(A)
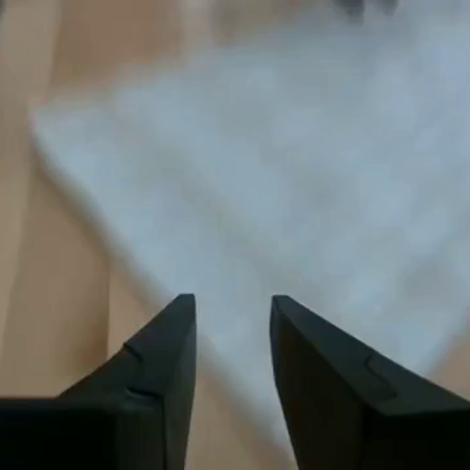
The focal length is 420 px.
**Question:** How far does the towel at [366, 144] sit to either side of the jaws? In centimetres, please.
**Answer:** right by 9.4

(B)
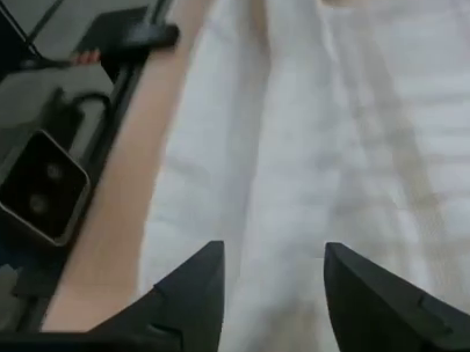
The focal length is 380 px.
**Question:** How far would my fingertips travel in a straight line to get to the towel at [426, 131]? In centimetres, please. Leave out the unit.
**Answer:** 11.2

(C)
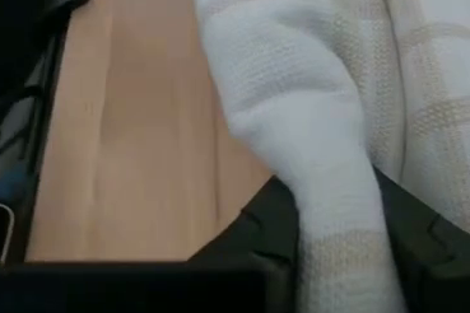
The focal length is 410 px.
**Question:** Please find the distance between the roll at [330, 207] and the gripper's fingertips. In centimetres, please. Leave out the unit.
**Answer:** 3.3

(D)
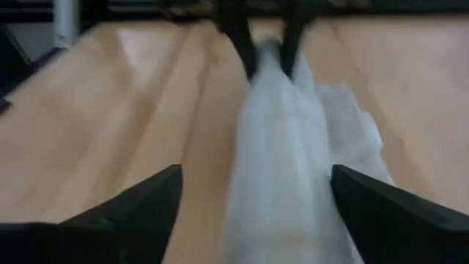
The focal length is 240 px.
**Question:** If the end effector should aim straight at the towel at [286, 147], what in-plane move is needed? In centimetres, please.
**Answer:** right by 1.5 and up by 0.6

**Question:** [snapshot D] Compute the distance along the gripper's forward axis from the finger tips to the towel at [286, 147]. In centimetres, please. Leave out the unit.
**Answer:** 1.6

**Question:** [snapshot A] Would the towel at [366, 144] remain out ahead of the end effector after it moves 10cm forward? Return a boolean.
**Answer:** true

